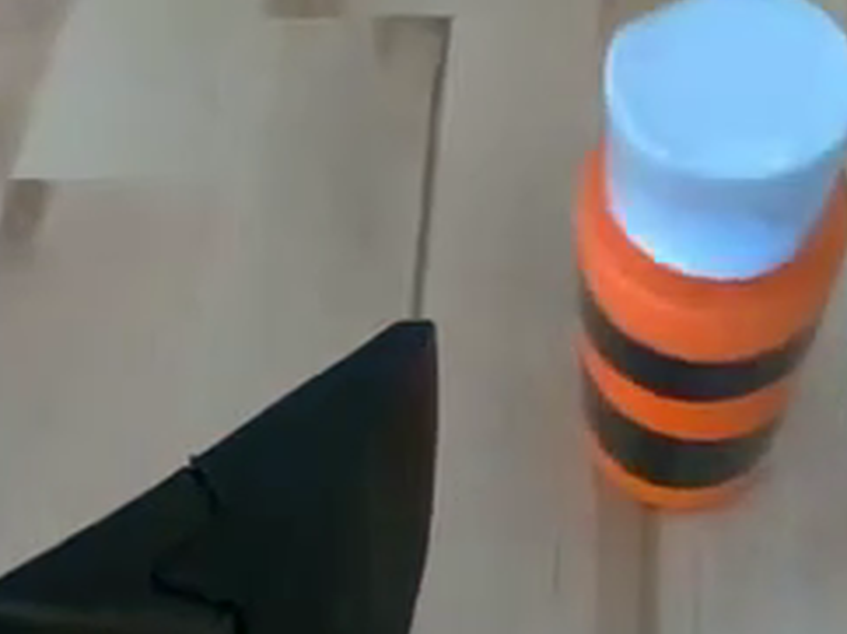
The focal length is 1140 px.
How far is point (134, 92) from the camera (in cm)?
24.3
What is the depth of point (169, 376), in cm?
20.7
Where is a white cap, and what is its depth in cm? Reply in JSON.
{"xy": [733, 71], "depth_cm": 11.7}
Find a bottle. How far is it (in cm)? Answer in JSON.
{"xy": [708, 197], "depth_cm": 11.4}
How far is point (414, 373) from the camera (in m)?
0.096
